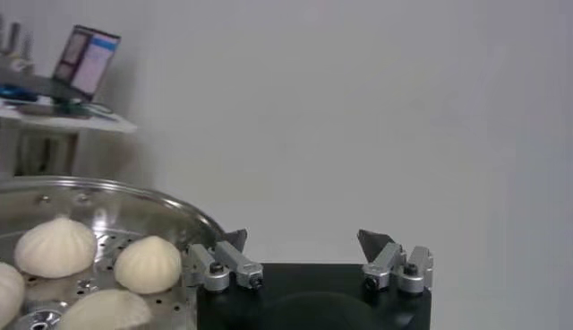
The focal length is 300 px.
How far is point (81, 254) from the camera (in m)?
0.337
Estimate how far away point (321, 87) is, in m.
0.559
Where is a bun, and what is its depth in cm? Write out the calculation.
Pixel: (147, 263)
Edges: (147, 237), (147, 293)
Span in the image = 293 - 237 = 56 px
True span: about 6.6 cm
Distance = focal length * true span / span in the image = 300 * 6.6 / 56 = 35.4 cm
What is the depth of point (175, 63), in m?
0.891
